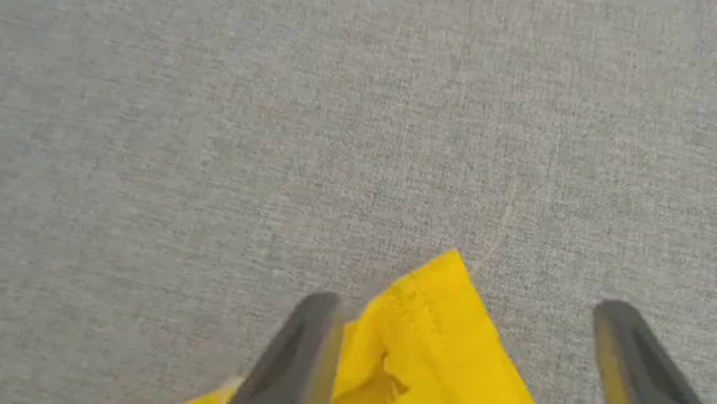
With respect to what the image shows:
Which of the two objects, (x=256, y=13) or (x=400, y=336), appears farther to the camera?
(x=256, y=13)

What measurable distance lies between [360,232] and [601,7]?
112 mm

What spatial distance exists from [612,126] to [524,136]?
0.027m

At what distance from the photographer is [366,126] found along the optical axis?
18.3 cm

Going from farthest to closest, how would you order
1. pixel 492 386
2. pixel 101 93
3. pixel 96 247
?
pixel 101 93 → pixel 96 247 → pixel 492 386

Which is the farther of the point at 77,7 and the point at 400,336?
the point at 77,7

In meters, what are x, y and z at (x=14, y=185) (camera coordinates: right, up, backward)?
(-0.088, 0.004, -0.177)

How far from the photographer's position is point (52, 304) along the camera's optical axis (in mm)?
161

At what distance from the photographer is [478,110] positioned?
0.184m

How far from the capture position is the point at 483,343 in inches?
5.66

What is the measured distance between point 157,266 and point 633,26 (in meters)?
0.159

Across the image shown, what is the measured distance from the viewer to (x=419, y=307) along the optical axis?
14.8cm

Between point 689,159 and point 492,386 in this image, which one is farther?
point 689,159

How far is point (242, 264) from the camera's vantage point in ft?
0.538

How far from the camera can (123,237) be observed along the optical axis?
16.9 cm

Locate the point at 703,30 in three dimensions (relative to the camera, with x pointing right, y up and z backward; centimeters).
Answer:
(11.2, 5.6, -19.8)

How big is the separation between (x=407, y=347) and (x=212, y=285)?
52 millimetres

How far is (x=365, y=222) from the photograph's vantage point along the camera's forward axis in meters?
0.168

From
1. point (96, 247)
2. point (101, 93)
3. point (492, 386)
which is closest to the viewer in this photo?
point (492, 386)

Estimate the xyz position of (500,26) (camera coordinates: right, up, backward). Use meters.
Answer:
(0.045, 0.054, -0.199)

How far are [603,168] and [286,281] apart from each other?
0.303ft

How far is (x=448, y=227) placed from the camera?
16.7 centimetres

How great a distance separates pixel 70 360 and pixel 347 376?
2.60 inches
